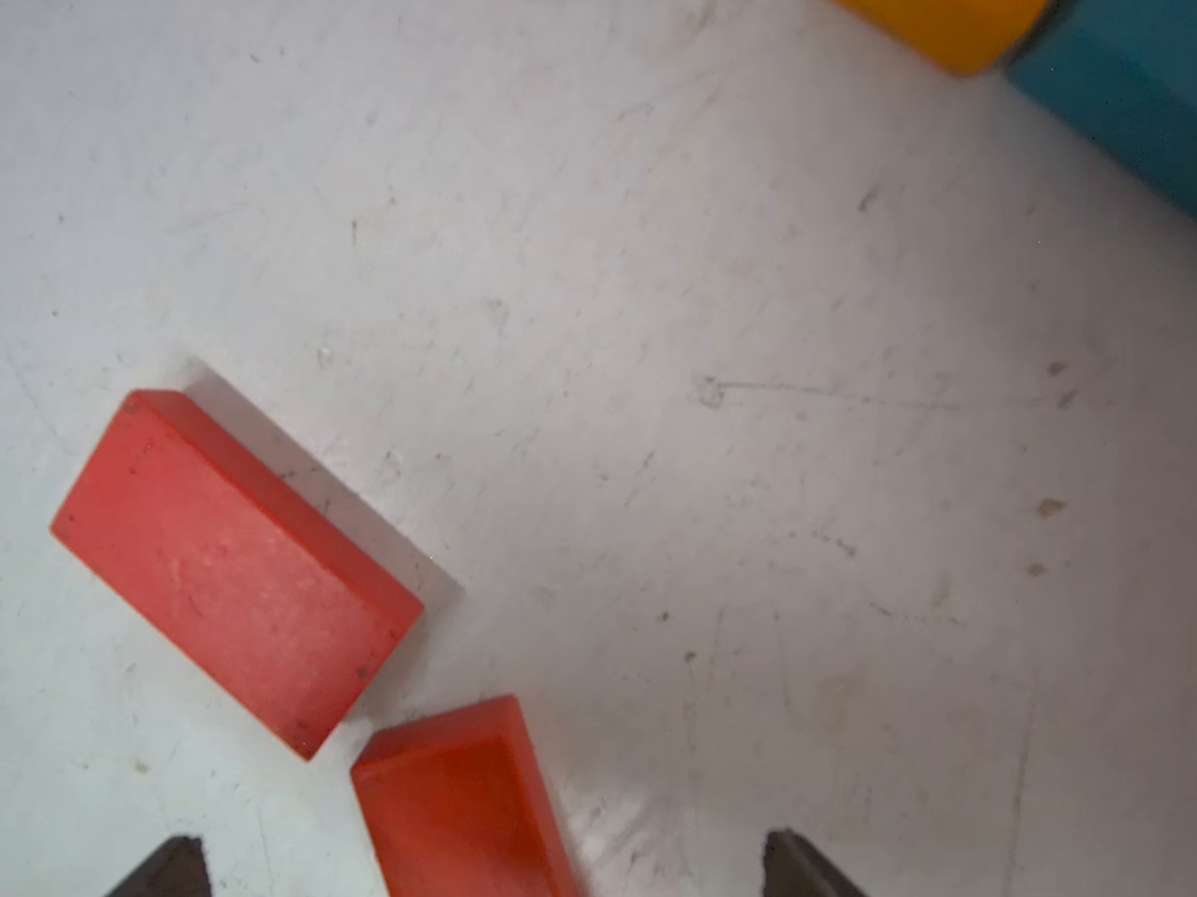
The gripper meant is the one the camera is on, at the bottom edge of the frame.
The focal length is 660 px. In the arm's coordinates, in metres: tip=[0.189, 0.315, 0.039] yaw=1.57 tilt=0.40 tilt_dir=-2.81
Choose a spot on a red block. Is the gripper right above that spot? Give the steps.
Red block: at (186, 525)
Going straight down, the gripper lands at: (517, 818)
Offset right in the picture ~ -0.057 m
Offset up in the picture ~ 0.044 m
Picture right, in the arm's axes = (cos(yaw), sin(yaw)) = (cos(1.57), sin(1.57)) = (0.001, 1.000)
Picture up, in the arm's axes = (-sin(yaw), cos(yaw)) = (-1.000, 0.001)
Move = offset right * picture right + offset up * picture up = -0.057 * (0.001, 1.000) + 0.044 * (-1.000, 0.001) = (-0.044, -0.057) m
Target = tip + move = (0.189, 0.315) + (-0.044, -0.057) = (0.145, 0.258) m
Distance to move = sqrt((-0.044)**2 + (-0.057)**2) = 0.072 m
Lined up (within 0.02 m)? 0.072 >= 0.02, so no
